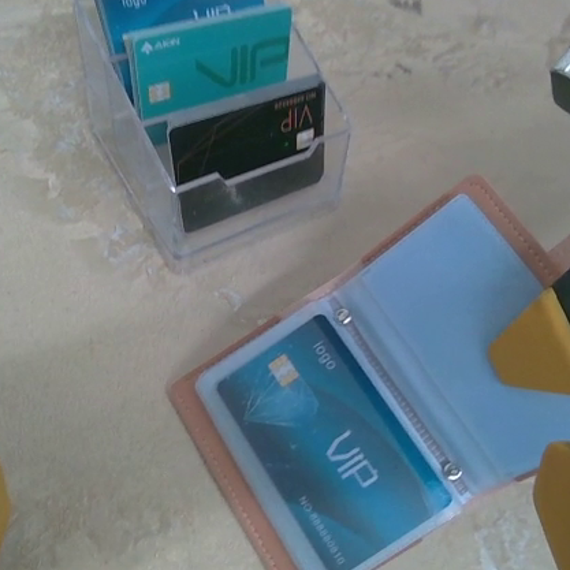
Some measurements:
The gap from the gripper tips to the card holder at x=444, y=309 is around 128 mm.
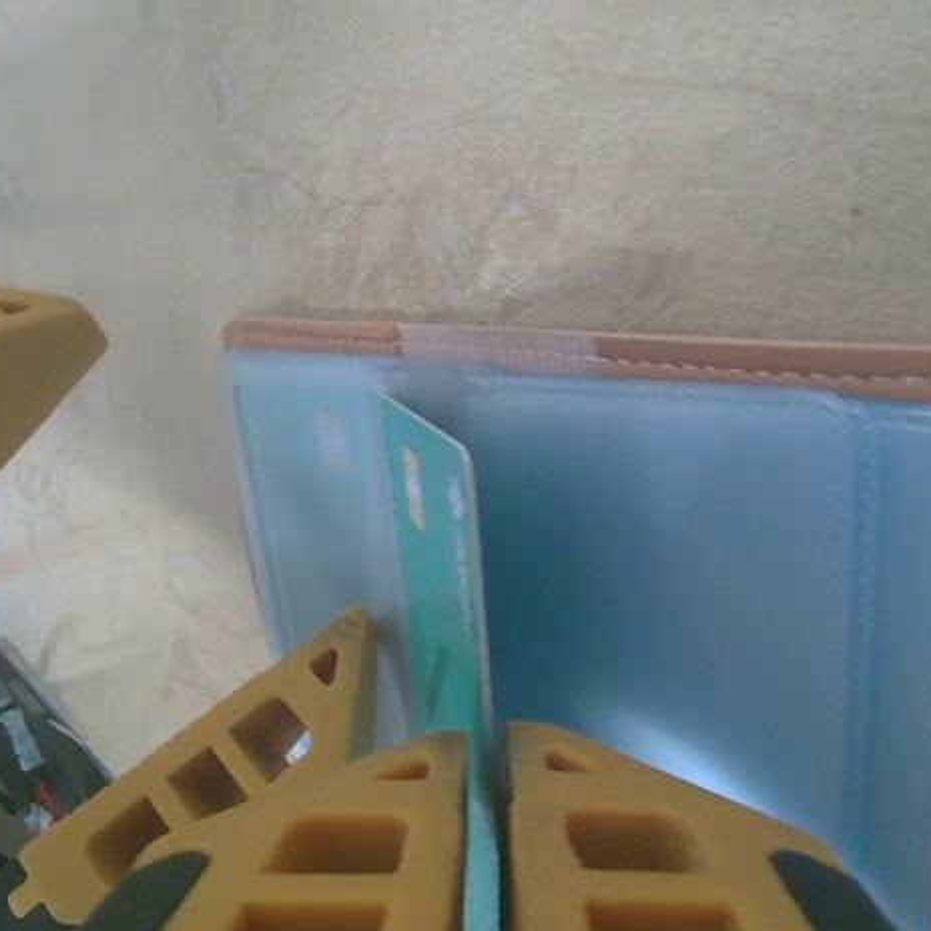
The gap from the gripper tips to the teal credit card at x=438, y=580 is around 24 mm.
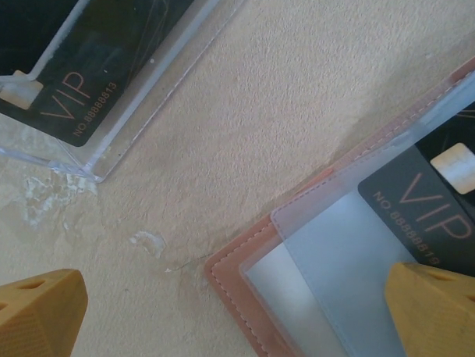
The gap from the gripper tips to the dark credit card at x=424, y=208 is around 59 mm.
